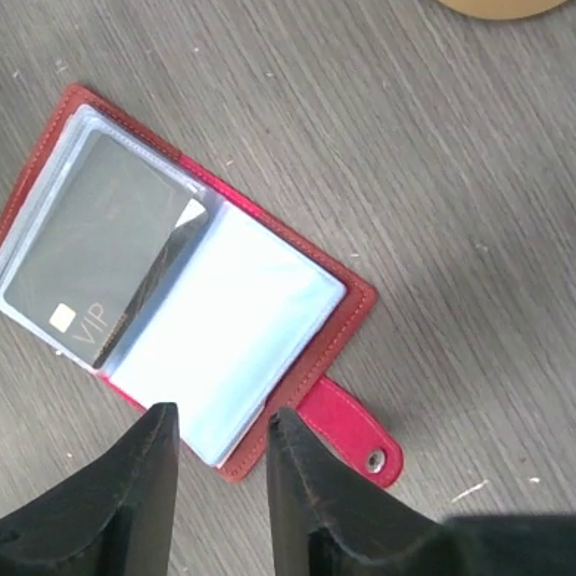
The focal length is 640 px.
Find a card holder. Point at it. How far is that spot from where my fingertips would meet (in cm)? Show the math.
Where the fingertips would meet: at (218, 419), depth ≈ 14.9 cm
Card holder: at (232, 330), depth ≈ 26.1 cm
Forward = object depth - fingertip depth = 26.1 - 14.9 = 11.2 cm
Right of the fingertips ≈ 0.3 cm
Down from the fingertips ≈ -2.3 cm
Total distance = √(forward² + right² + down²) = √(11.2² + 0.3² + (-2.3)²) = 11.4 cm
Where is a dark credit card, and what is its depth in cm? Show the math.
Pixel: (102, 252)
Opposite edges: (38, 324), (154, 168)
Apparent size = √((154 - 38)² + (324 - 168)²) = 194 px
Actual size ≈ 8.4 cm
Depth = focal length · actual size / apparent size = 640 · 8.4 / 194 = 27.7 cm
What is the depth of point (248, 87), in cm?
25.8
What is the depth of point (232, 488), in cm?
28.4
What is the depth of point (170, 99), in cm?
26.7
